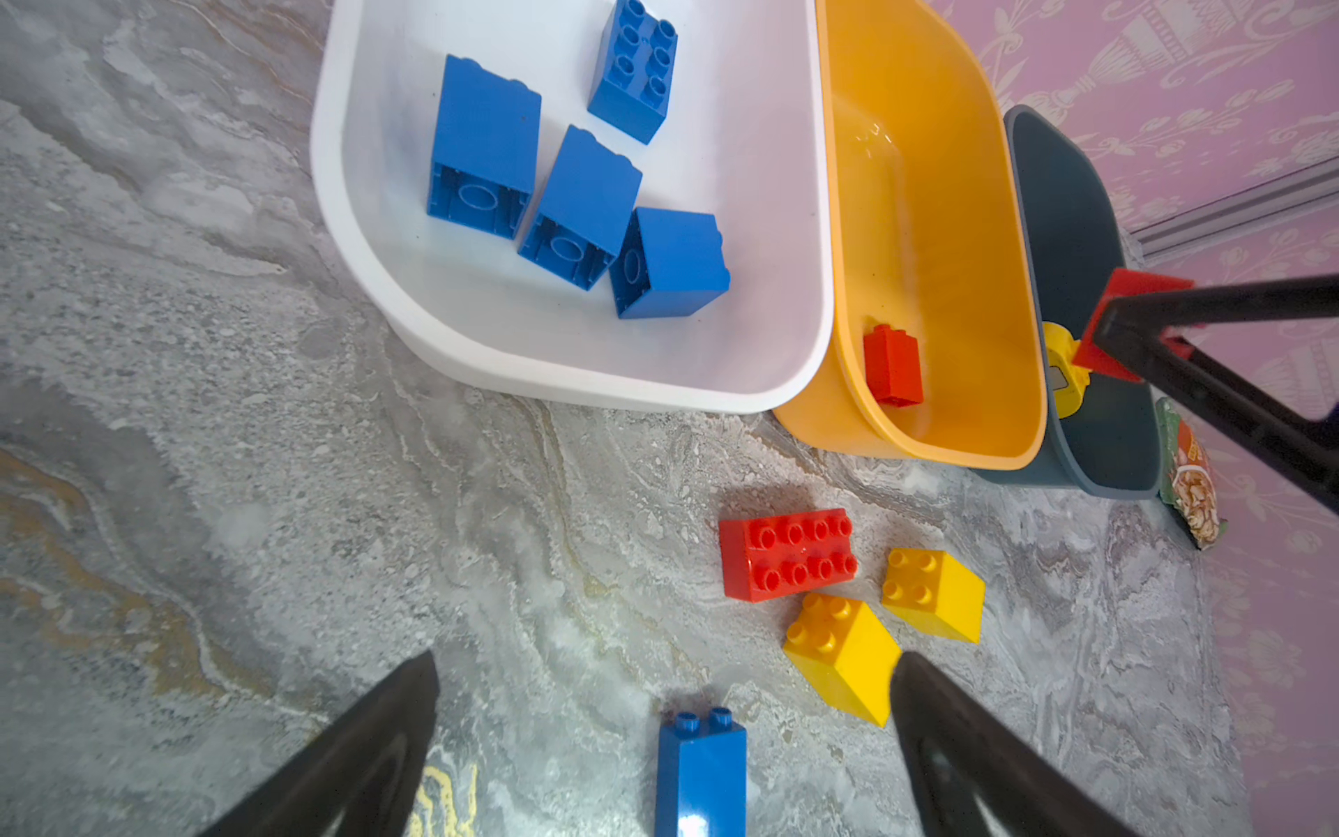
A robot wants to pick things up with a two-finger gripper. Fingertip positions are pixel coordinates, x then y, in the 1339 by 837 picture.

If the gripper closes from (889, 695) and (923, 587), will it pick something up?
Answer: No

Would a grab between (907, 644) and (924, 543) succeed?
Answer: Yes

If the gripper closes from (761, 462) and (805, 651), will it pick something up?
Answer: No

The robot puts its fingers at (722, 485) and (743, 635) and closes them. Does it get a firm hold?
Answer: Yes

